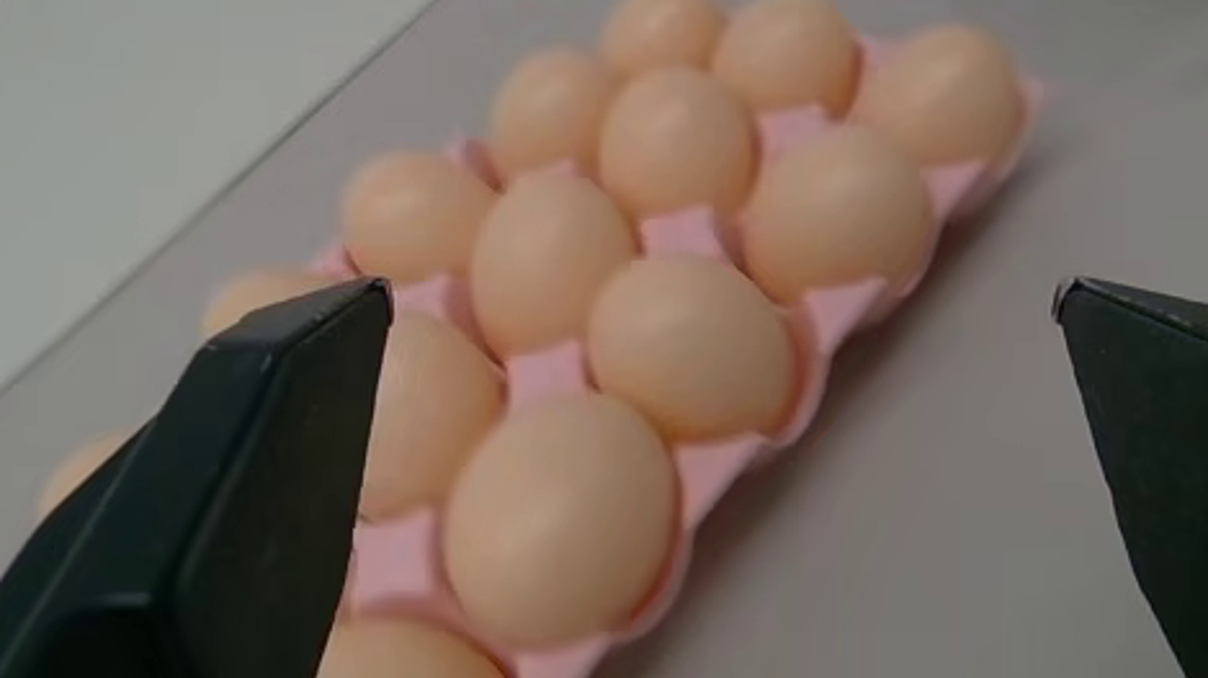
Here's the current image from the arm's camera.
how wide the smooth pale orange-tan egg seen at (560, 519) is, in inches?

1.6

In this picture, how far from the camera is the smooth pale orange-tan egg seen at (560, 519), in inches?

6.8

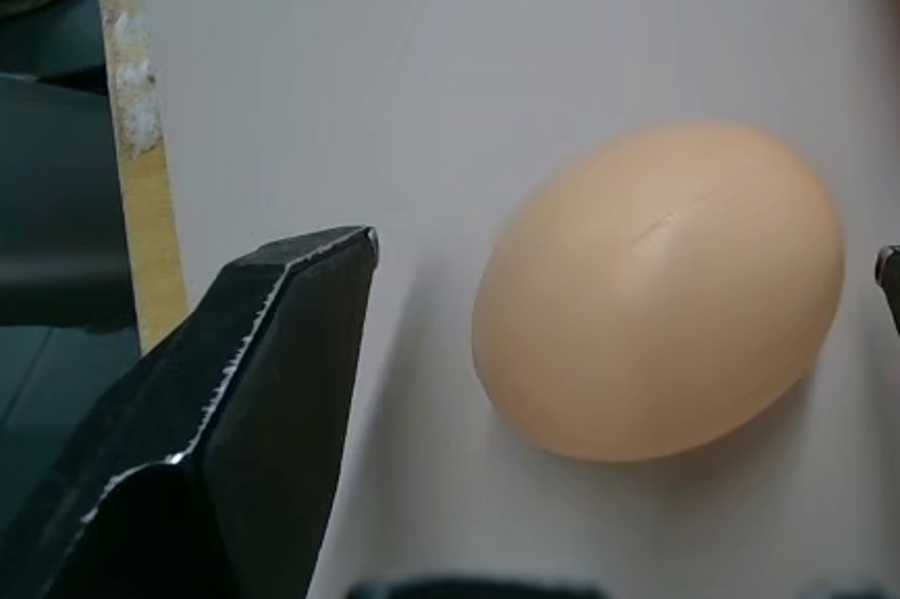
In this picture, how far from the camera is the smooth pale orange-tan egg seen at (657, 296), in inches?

3.6

